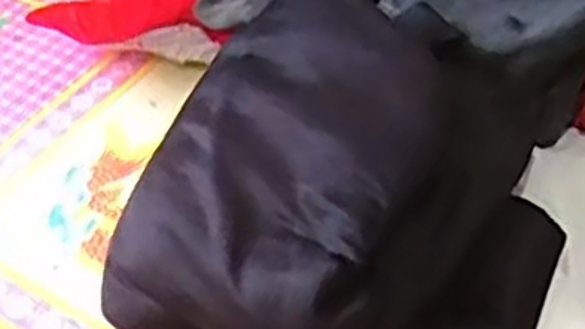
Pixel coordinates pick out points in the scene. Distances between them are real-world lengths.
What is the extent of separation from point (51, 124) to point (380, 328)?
18.56 inches

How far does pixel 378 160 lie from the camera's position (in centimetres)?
61.4

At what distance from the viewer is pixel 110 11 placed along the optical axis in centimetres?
91.1

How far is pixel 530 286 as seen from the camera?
671mm

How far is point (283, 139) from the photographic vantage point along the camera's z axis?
640 mm

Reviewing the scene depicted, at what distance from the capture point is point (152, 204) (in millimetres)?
661

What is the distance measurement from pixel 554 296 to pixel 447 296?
137 millimetres

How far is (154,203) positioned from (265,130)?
91 mm

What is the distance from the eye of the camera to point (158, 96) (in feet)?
3.079

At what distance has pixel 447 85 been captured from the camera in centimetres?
66.3

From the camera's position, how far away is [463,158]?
0.638 m

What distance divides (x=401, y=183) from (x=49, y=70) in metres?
0.517

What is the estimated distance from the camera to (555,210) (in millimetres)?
718

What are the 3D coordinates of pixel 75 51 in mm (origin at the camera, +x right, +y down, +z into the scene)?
(-223, -116, 1002)

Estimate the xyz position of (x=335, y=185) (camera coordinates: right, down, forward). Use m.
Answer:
(0.027, 0.013, 0.614)

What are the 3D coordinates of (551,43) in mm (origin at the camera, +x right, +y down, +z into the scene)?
(188, -87, 699)

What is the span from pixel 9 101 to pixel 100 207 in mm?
188

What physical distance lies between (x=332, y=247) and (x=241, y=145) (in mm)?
103
